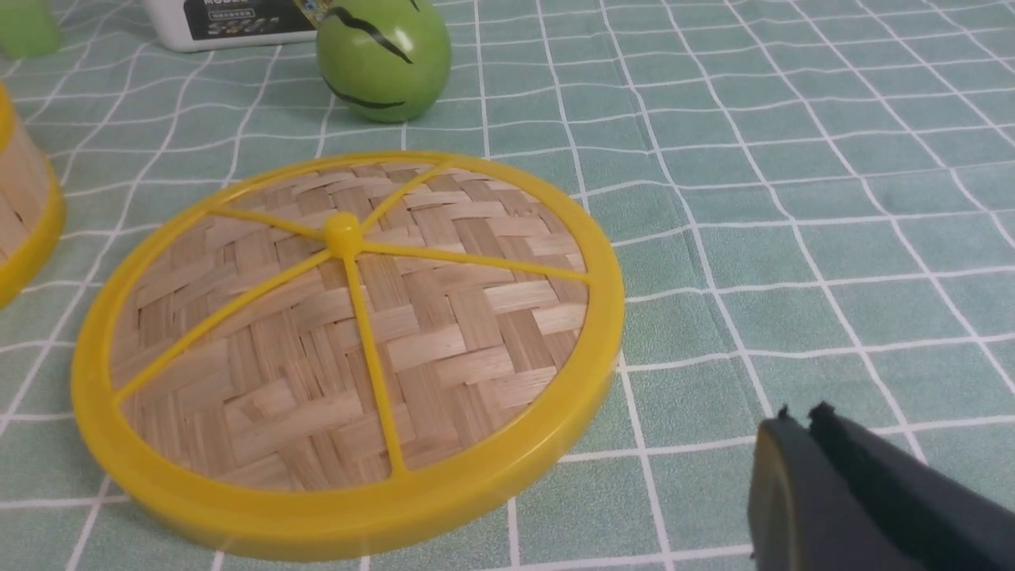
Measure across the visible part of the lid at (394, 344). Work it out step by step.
Real span ≈ 20.5 cm
Endpoints: (78, 421), (623, 290)
Span in pixels = √((623 - 78)² + (421 - 290)²) = 561 px
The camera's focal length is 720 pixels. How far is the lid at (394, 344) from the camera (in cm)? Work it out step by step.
Depth = focal length · real span / span in pixels = 720 · 20.5 / 561 = 26.3 cm
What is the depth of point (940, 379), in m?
0.270
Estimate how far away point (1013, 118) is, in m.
0.394
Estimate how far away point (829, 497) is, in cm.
9.5
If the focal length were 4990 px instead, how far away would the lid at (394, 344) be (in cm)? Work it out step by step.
Depth = focal length · real span / span in pixels = 4990 · 20.5 / 561 = 182.3 cm
